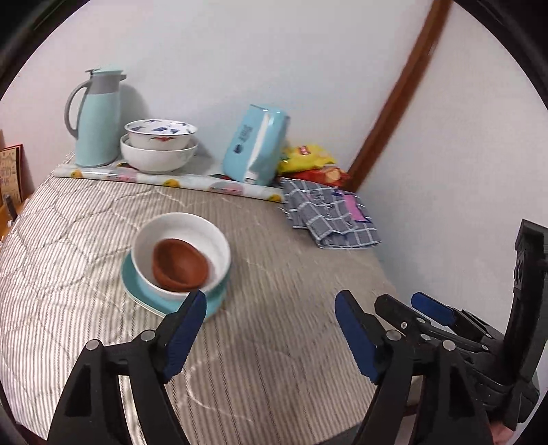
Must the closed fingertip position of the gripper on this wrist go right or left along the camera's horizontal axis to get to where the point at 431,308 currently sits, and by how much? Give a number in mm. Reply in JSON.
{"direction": "right", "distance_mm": 164}

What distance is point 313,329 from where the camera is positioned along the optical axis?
306mm

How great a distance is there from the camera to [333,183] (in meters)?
0.54

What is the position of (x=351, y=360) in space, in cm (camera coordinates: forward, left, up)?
(28.4, -13.1, -20.0)

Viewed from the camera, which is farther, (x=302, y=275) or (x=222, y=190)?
(x=222, y=190)

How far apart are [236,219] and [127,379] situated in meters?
0.35

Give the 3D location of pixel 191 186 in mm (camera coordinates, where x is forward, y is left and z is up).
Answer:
(427, 173, 112)

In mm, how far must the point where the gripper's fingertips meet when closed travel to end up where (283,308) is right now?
201

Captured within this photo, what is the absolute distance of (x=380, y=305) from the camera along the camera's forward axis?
148 millimetres

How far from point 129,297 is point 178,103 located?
0.49 meters

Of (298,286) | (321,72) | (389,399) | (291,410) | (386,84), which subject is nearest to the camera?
(389,399)

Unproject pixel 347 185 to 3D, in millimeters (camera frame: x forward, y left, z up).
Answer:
(788, -306, 213)

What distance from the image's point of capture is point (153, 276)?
0.20 metres

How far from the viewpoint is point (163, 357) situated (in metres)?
0.06

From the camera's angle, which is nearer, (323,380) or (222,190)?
(323,380)

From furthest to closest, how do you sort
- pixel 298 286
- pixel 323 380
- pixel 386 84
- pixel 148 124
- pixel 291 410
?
pixel 386 84 → pixel 148 124 → pixel 298 286 → pixel 323 380 → pixel 291 410

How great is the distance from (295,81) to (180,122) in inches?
13.55

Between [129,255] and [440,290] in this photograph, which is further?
[440,290]

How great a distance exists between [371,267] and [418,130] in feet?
1.61

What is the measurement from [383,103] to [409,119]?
0.12 m

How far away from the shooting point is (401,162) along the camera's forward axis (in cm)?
58.5

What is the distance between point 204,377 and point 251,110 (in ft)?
1.72

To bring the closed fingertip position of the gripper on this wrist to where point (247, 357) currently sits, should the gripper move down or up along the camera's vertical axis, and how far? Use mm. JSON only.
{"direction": "down", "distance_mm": 119}

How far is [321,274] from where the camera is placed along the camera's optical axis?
0.40 metres

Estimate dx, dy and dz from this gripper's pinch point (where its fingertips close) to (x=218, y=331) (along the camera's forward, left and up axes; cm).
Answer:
(12.1, 6.8, -8.8)

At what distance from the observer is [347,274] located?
1.432ft

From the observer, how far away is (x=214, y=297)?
0.804ft
